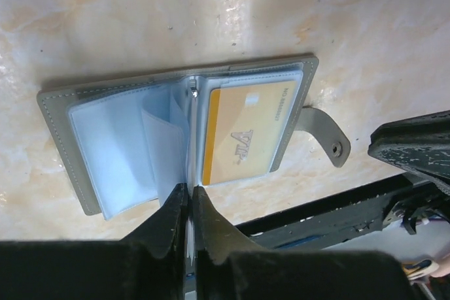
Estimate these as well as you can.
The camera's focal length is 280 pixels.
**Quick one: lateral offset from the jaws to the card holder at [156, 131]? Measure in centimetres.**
Close to 1.8 centimetres left.

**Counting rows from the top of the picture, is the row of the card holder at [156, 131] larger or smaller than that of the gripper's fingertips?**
The row number is smaller for the card holder at [156, 131].

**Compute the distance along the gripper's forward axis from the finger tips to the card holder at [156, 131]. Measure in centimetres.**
Roughly 3.0 centimetres.

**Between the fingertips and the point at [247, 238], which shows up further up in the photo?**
In the photo, the fingertips appear further up.

